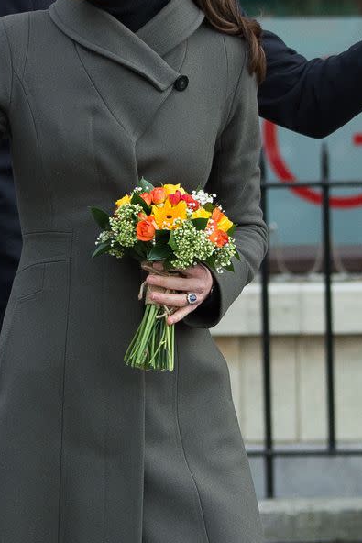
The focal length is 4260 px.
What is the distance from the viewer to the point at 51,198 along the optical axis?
664 cm

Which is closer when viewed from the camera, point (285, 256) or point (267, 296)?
point (267, 296)

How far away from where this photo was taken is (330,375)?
1452 centimetres

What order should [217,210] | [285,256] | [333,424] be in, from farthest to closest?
[285,256] > [333,424] > [217,210]

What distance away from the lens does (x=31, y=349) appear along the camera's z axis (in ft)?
21.7

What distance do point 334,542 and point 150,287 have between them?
752 centimetres

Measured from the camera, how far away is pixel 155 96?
6.62 m

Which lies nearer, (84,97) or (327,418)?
(84,97)

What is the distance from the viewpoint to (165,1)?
6796mm

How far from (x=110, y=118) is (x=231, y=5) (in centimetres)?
50

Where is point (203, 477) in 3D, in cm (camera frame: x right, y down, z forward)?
(4, 32, 663)

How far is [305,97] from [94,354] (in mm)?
855

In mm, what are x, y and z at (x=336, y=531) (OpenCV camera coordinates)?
(506, 843, 13832)

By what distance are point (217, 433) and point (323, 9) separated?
442 inches

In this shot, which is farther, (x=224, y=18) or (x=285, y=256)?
(x=285, y=256)

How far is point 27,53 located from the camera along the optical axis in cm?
664

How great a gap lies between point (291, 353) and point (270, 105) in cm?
961

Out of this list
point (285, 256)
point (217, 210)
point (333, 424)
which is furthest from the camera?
point (285, 256)

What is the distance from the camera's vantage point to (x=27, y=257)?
22.1ft

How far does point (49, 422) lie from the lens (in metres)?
6.58

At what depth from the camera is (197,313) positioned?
6548 millimetres

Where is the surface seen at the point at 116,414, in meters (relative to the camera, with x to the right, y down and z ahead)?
(-0.10, 0.22, 6.54)

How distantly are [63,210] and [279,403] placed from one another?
10.4 m
